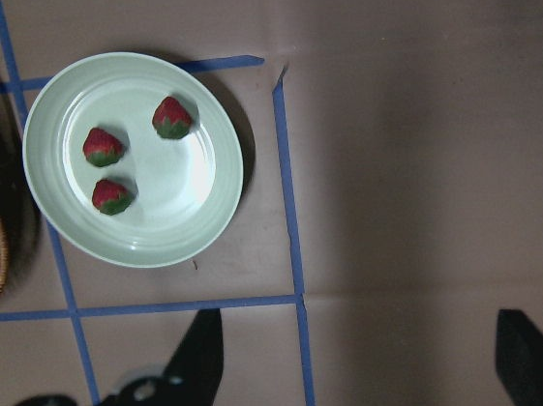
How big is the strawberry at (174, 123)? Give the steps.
Physical span ≈ 3.3 cm
Opposite edges: (157, 107), (185, 134)
Span in pixels = √((185 − 157)² + (134 − 107)²) = 39 px
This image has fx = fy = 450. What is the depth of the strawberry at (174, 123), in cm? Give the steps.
Depth = focal length × physical span / span in pixels = 450 × 3.3 / 39 = 38.1 cm
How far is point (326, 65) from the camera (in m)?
0.396
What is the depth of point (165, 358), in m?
0.490
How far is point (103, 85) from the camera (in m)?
0.405
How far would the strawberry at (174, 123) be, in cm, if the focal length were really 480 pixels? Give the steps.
Depth = focal length × physical span / span in pixels = 480 × 3.3 / 39 = 40.6 cm
